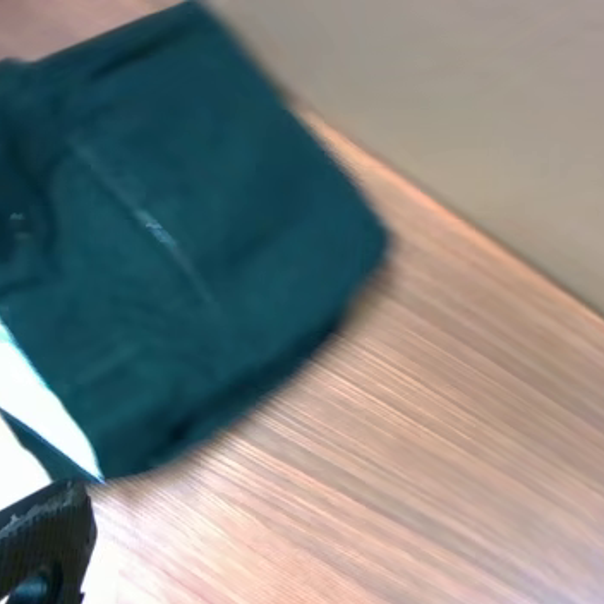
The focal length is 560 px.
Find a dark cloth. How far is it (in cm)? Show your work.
Pixel: (157, 225)
Edges: (1, 319), (276, 93)
Apparent size = sqrt((276 - 1)^2 + (319 - 93)^2) = 356 px
True size: about 22.6 cm
Distance = focal length * true size / apparent size = 560 * 22.6 / 356 = 35.6 cm
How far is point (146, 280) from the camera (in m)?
0.33
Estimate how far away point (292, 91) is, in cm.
45.3
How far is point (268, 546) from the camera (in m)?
0.32
